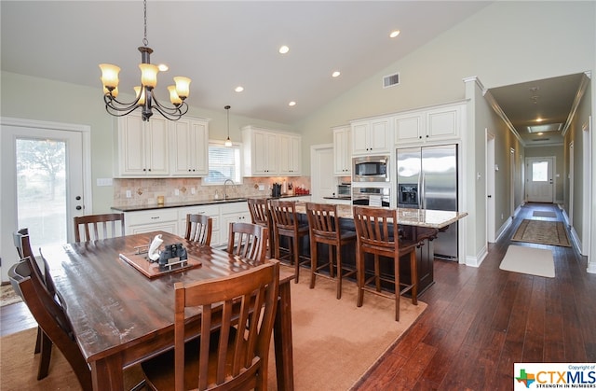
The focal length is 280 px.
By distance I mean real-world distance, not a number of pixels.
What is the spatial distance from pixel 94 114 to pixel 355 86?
16.1 feet

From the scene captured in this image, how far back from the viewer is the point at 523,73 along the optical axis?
4.38 m

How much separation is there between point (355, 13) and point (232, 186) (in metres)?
3.85

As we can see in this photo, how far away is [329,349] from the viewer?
223 centimetres

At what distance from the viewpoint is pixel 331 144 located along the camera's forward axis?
6668 mm

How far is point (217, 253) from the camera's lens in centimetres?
215

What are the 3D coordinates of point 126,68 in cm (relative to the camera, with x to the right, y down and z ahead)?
(-232, -171, 382)

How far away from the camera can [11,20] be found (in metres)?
2.86

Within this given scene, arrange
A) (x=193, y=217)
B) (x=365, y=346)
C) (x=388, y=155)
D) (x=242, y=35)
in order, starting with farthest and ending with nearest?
(x=388, y=155) > (x=242, y=35) > (x=193, y=217) > (x=365, y=346)

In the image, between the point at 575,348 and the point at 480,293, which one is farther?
the point at 480,293

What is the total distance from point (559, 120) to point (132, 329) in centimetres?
995

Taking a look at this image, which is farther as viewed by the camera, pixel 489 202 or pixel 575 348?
pixel 489 202

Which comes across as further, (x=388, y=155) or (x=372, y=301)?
(x=388, y=155)

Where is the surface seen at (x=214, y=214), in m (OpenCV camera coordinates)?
(-1.48, 0.33, 5.03)

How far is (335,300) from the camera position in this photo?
309 cm

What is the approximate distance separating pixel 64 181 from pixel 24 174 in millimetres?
411

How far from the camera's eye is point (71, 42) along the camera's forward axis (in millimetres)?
3270

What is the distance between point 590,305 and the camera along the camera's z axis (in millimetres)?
2854

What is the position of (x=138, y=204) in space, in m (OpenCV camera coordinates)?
(-2.60, 0.15, 4.61)

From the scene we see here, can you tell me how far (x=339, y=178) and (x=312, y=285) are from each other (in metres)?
3.76

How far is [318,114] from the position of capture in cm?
692

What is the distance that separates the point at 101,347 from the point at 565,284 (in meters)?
4.62

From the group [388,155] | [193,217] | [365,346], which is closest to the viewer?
[365,346]
